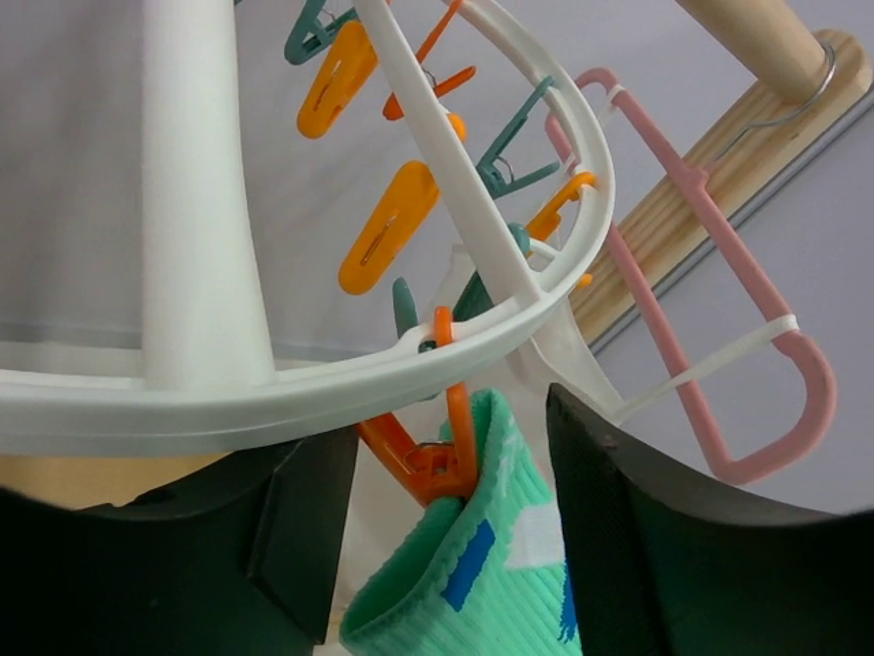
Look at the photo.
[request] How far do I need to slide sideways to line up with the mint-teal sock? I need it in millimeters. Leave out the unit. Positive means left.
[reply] -6
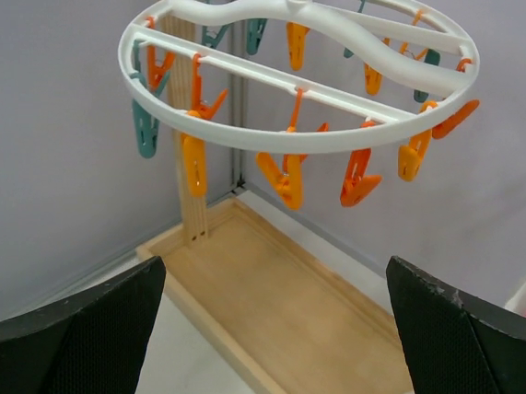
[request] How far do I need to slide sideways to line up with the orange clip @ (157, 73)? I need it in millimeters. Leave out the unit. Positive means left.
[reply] +124
